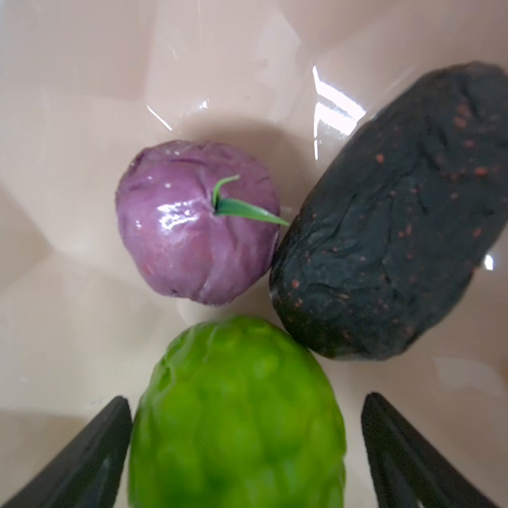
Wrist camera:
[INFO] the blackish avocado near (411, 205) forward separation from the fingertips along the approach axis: 0.3 inches.
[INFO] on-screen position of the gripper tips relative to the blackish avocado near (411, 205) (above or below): Below.
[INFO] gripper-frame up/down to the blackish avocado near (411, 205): Up 2.5 inches.
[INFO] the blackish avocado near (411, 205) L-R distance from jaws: Right 1.7 inches.
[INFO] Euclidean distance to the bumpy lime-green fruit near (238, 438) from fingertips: 1.1 inches.
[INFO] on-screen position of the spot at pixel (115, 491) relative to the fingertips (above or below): Below.
